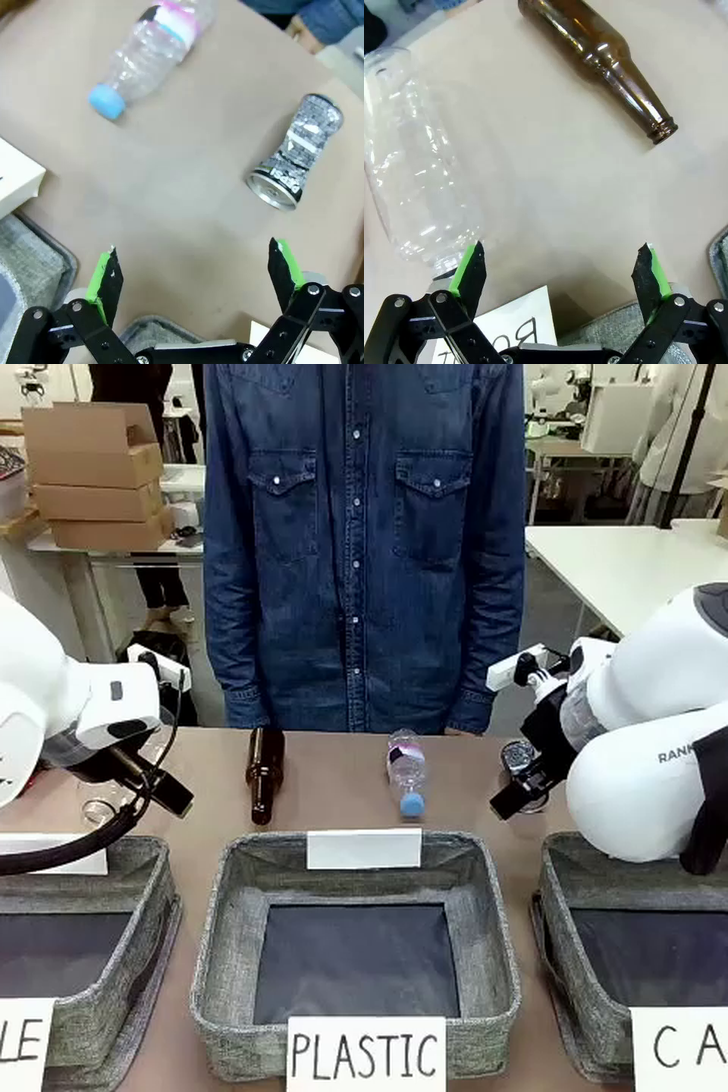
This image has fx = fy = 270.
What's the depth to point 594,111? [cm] Roughly 23.6 cm.
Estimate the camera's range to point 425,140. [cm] Estimated at 21.3 cm.
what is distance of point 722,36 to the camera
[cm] Estimated at 22.6 cm.
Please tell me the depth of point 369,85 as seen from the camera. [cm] Somewhere near 20.1 cm.
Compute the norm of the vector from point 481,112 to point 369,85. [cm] Estimated: 11.1 cm.
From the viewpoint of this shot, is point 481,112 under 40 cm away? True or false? true
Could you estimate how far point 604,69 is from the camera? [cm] It's roughly 21.2 cm from the lens.
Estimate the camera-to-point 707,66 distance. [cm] Around 22.5 cm.
